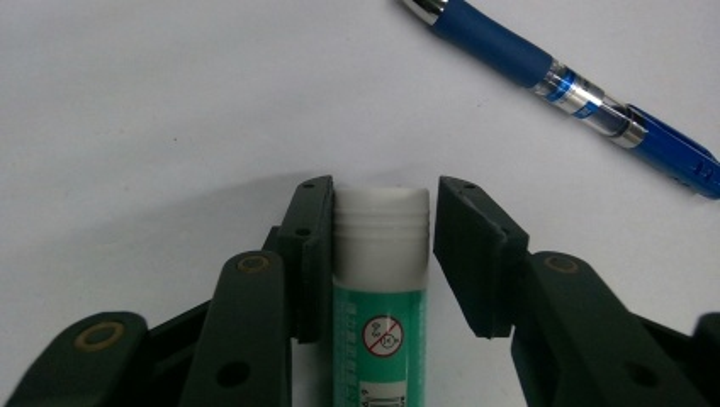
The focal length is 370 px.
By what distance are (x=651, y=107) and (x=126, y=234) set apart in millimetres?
181

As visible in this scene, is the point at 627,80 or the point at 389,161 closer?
the point at 389,161

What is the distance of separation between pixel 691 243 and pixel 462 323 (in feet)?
0.331

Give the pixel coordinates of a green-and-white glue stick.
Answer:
[379,280]

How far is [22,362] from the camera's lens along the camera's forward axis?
3.60 inches

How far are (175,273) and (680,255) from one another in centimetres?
17.8

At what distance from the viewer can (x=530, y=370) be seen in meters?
0.069

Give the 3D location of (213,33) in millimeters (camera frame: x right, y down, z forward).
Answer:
(-41, -47, 101)

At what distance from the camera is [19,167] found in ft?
0.298

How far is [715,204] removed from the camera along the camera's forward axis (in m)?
0.145

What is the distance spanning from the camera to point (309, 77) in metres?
0.108

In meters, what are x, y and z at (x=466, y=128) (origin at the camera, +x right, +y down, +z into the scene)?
(0.034, -0.025, 0.119)

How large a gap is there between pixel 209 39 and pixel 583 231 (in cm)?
13.6

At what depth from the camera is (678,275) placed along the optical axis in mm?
141

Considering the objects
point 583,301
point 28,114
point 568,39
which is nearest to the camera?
point 583,301

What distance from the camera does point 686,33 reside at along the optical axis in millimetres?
140

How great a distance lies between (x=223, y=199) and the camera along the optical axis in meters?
0.102

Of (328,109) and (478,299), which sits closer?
(478,299)
